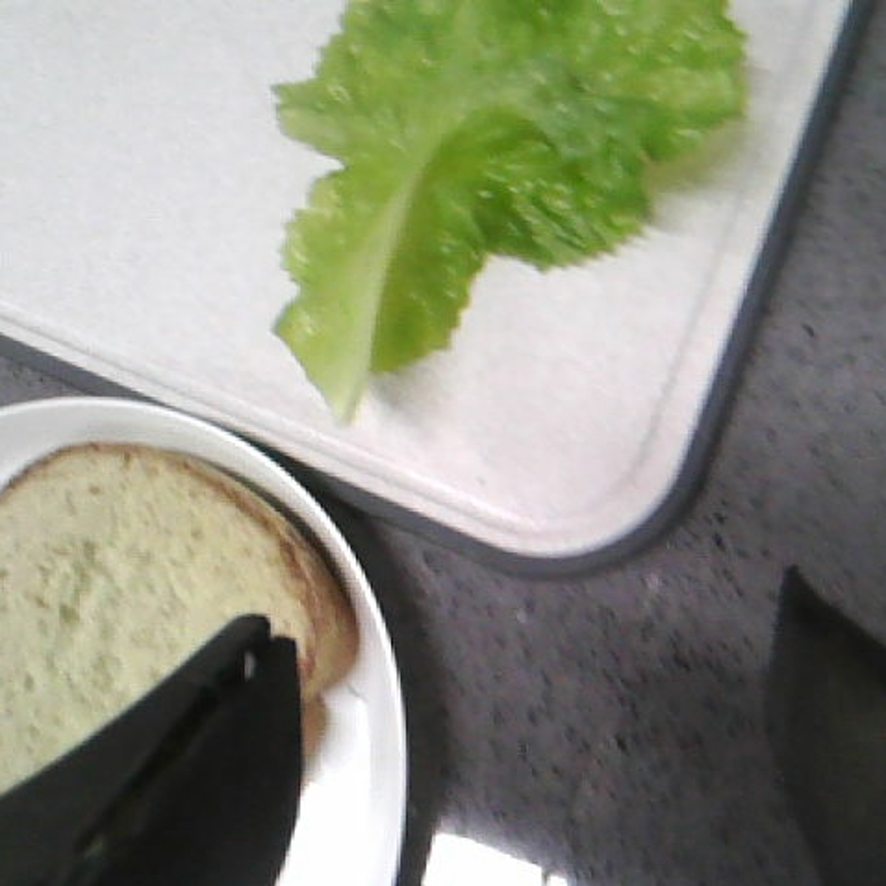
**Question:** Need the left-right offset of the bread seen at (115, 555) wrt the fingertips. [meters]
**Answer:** left: 0.104 m

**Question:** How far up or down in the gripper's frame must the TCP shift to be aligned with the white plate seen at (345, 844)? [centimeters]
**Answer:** down: 9.9 cm

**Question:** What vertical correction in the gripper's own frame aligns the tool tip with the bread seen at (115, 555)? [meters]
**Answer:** down: 0.042 m

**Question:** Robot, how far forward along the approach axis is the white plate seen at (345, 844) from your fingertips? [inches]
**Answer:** approximately 2.8 in

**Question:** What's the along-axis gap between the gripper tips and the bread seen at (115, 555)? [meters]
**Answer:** approximately 0.107 m

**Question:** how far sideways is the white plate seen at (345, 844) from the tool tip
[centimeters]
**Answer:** left: 4.3 cm

